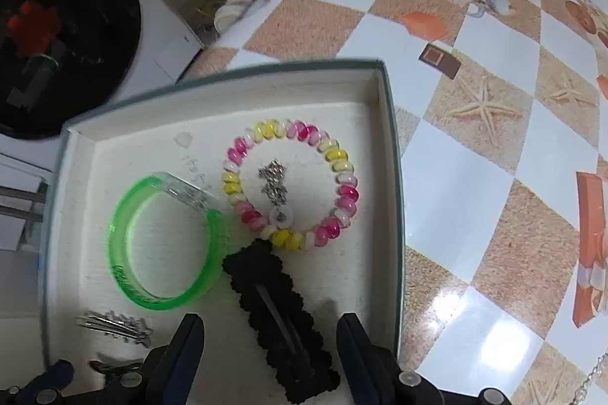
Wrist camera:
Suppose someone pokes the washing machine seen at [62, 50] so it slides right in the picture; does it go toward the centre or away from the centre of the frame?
Toward the centre.
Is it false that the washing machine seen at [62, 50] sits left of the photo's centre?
No.
